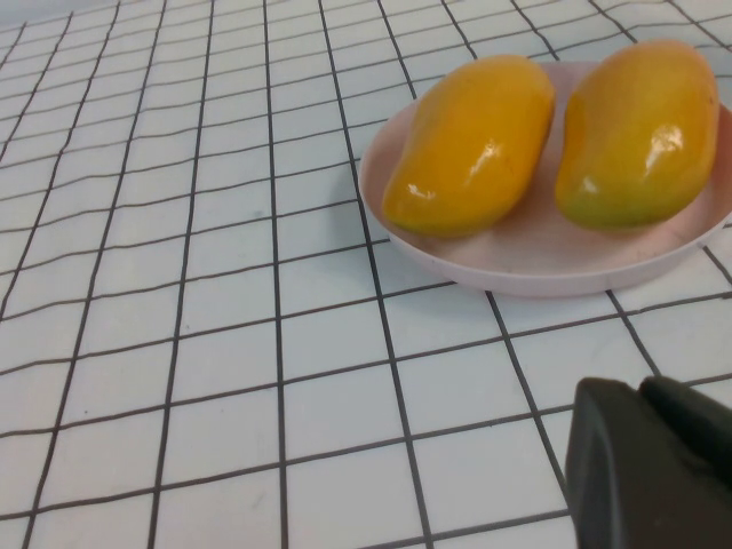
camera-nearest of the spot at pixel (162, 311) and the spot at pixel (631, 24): the spot at pixel (162, 311)
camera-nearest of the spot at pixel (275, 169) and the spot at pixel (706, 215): the spot at pixel (706, 215)
